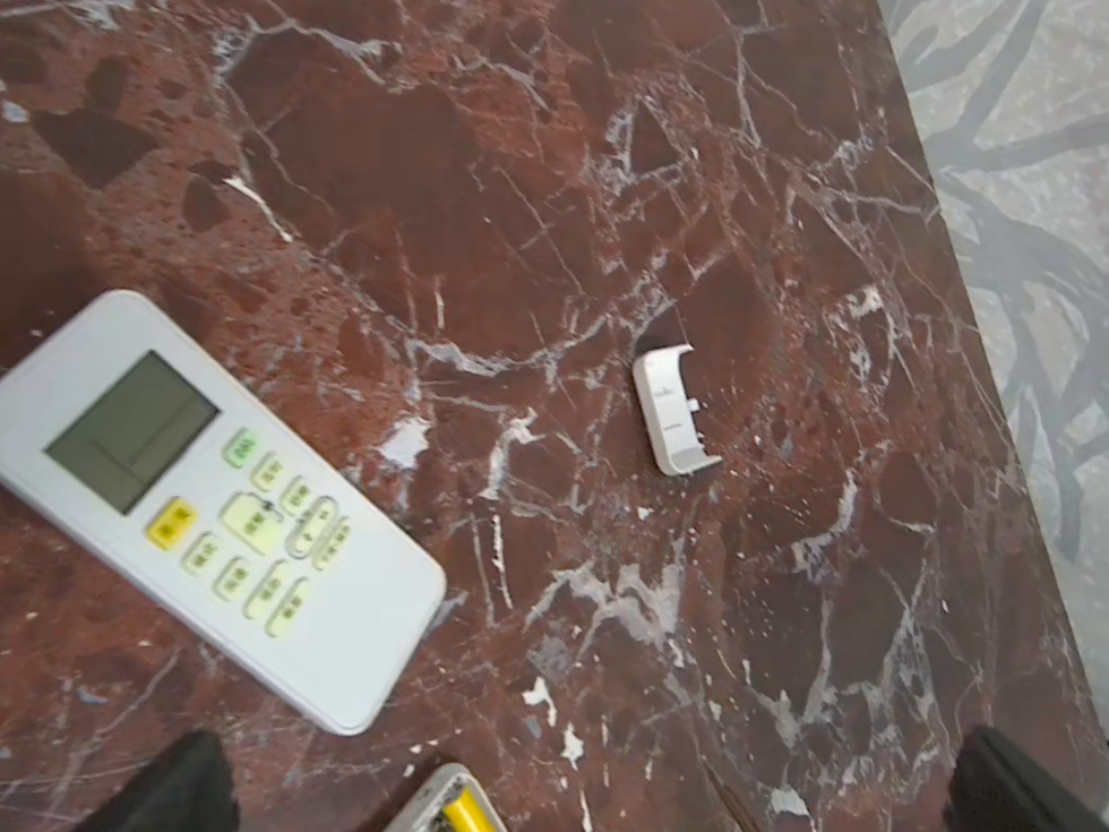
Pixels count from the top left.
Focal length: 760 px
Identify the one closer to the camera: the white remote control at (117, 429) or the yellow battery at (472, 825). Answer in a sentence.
From the camera's viewpoint, the closer of the white remote control at (117, 429) and the yellow battery at (472, 825) is the white remote control.

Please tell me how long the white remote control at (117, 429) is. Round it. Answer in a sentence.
Taking its longest dimension, the white remote control at (117, 429) measures about 0.13 m.

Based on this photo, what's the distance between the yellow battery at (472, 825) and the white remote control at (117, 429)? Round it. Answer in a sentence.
Going straight from the yellow battery at (472, 825) to the white remote control at (117, 429) covers 0.15 m.

